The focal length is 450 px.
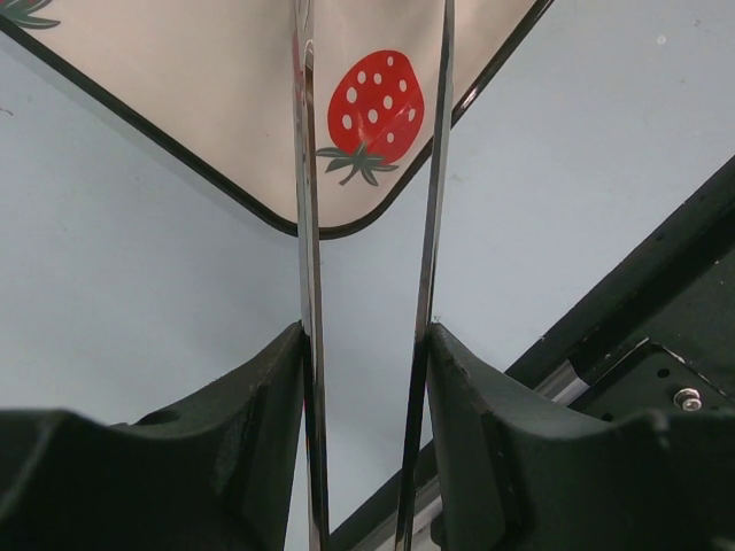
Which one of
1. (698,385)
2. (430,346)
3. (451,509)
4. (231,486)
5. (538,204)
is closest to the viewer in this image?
(231,486)

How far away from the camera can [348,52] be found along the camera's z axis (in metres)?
0.204

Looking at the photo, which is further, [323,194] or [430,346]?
[323,194]

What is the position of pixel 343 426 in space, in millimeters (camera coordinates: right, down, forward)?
(-18, 98, 296)

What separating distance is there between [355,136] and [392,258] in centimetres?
6.7

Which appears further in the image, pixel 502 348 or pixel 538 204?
pixel 502 348

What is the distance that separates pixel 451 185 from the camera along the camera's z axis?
0.226 metres

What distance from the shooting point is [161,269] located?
26.0cm

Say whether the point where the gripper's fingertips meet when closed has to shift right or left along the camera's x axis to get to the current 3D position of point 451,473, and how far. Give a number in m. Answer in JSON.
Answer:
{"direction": "right", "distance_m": 0.020}

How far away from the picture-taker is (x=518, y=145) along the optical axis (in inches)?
8.50

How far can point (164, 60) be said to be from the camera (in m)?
0.212

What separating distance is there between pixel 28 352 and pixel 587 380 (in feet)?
1.169

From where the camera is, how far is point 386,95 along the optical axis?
0.209 meters

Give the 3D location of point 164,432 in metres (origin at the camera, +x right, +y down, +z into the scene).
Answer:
(-0.029, 0.021, 0.062)

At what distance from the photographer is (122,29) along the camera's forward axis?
0.209 metres

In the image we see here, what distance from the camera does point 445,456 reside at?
0.363ft

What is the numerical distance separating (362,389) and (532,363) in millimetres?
105

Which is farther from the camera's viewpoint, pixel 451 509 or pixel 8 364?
pixel 8 364

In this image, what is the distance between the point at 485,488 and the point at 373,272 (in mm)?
181

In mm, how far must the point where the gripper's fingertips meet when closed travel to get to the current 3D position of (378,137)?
109

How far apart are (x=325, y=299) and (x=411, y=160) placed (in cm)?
9.4

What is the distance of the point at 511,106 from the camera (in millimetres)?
209

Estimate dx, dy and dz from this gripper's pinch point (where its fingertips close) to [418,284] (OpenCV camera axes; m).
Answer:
(0.028, -0.015, 0.100)

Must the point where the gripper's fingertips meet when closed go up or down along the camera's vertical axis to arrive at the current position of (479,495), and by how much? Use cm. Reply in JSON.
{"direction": "down", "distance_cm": 1.9}

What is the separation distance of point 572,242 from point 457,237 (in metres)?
0.060

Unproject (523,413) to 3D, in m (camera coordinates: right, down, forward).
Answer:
(0.025, 0.022, 0.074)

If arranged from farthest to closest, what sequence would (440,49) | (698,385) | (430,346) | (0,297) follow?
(0,297) → (698,385) → (440,49) → (430,346)
